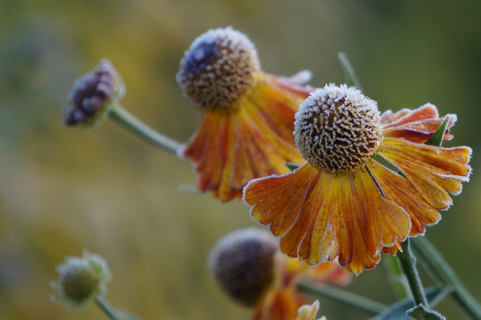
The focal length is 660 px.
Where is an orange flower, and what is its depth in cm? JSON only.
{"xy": [357, 180], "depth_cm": 14.5}
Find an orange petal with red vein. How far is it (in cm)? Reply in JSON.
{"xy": [436, 155], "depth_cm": 13.7}
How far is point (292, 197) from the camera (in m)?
0.145
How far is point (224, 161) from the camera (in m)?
0.190
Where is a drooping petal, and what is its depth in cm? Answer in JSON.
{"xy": [429, 168], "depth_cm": 13.7}
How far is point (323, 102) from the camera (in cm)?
14.4
